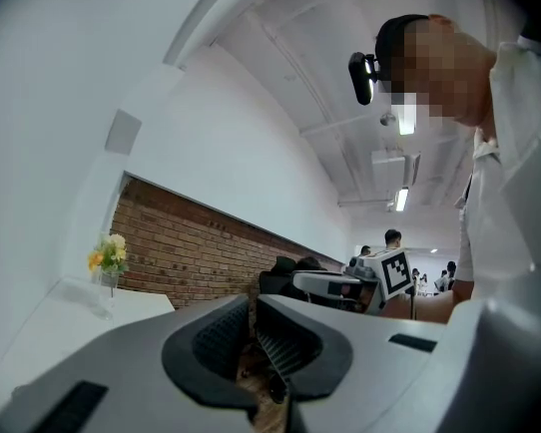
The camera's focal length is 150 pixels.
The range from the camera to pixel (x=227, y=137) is 118.7 cm.
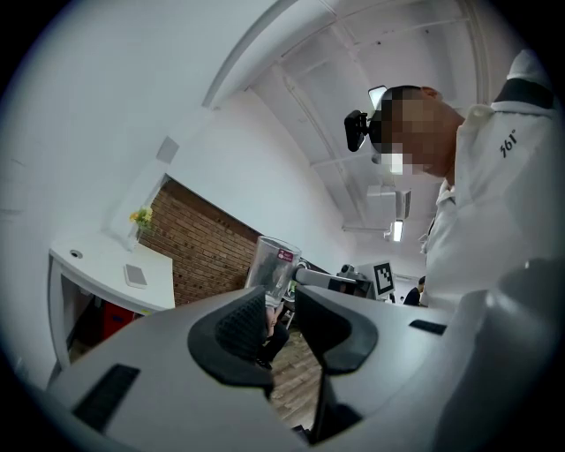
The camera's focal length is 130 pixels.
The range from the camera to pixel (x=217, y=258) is 149.9 cm.
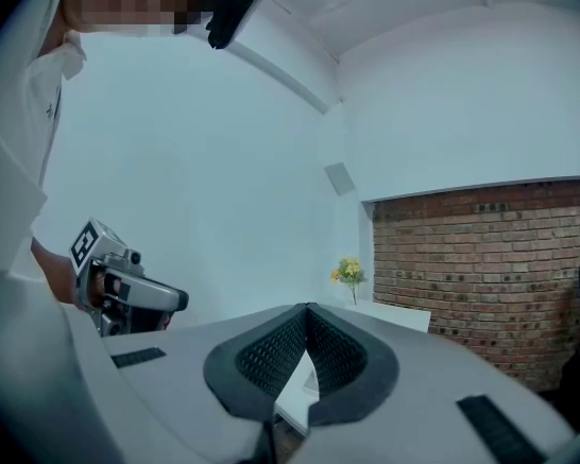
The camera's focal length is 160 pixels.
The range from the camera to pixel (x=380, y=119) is 85.9 cm.
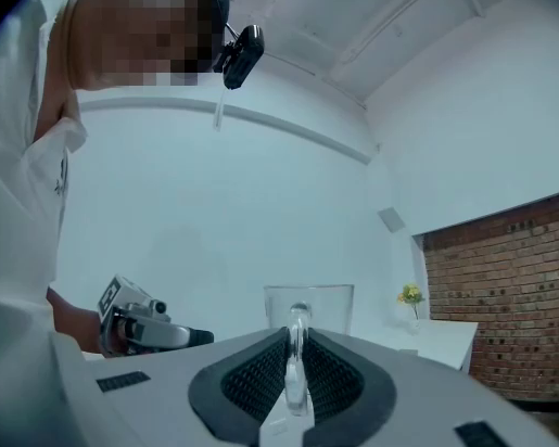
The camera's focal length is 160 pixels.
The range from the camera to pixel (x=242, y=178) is 83.1 cm.
